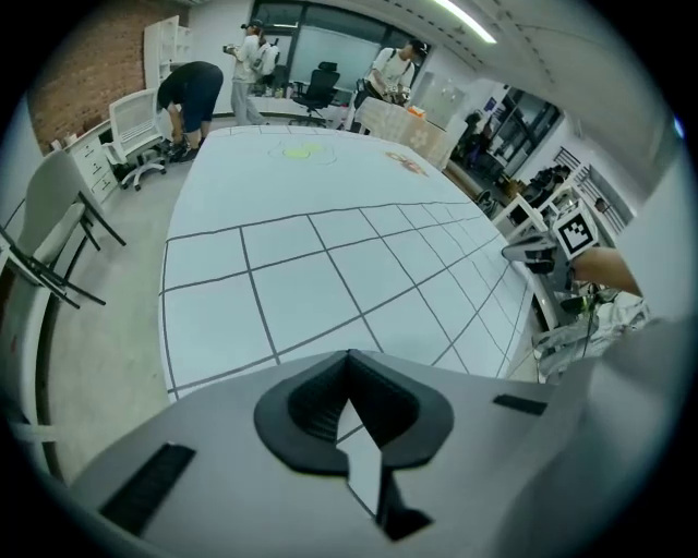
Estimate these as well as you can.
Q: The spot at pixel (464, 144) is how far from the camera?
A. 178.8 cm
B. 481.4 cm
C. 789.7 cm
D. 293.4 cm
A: D
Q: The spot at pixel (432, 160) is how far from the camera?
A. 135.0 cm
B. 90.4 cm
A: A
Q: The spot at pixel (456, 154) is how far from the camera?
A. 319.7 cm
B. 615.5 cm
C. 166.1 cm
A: A
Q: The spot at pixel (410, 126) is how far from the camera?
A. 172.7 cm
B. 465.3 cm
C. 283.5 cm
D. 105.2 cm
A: D
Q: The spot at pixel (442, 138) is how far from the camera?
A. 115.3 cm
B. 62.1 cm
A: A
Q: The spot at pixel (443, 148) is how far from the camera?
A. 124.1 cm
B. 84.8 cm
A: A
